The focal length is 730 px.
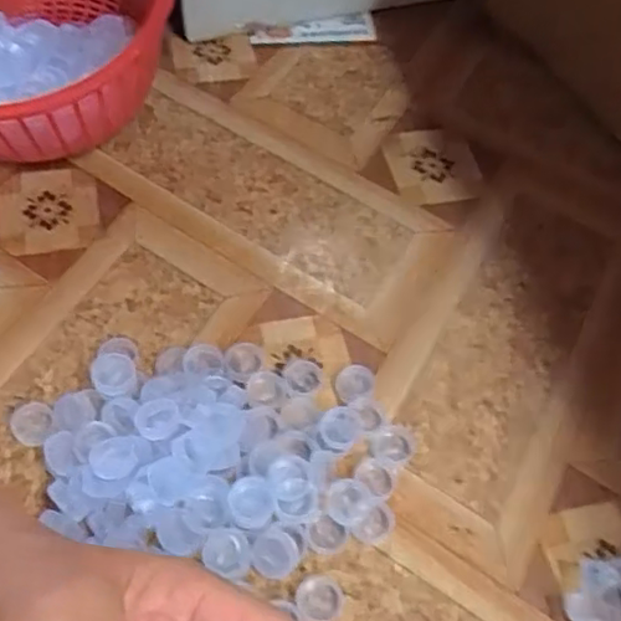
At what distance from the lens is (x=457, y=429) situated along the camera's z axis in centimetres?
36.7

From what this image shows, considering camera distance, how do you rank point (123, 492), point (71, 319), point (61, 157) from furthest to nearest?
1. point (61, 157)
2. point (71, 319)
3. point (123, 492)

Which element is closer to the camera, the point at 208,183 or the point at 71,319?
the point at 71,319

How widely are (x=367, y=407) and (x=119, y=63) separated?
0.218 meters

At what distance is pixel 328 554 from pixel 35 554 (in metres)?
0.142

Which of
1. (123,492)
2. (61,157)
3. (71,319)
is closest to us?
(123,492)

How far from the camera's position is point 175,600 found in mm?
221

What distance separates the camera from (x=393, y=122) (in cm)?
49.1

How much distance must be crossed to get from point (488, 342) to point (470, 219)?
0.089m

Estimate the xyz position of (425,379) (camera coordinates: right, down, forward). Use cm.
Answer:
(6.0, 3.7, 38.2)

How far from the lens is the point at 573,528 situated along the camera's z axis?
13.47 inches

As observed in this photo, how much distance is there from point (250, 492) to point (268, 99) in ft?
0.933

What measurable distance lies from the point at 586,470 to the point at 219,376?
0.188 metres

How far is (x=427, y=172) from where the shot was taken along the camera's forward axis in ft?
1.535

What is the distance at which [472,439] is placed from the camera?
364 mm

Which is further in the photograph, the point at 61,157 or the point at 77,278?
the point at 61,157

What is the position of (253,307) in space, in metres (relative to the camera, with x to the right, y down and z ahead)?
(-0.031, -0.001, 0.402)

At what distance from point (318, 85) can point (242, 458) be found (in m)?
0.280

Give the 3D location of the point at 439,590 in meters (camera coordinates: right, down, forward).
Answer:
(0.057, 0.126, 0.321)

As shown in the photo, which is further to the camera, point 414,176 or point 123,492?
point 414,176

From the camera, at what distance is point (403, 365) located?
1.267 feet

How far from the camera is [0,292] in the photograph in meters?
0.398

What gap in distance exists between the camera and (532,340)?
399mm
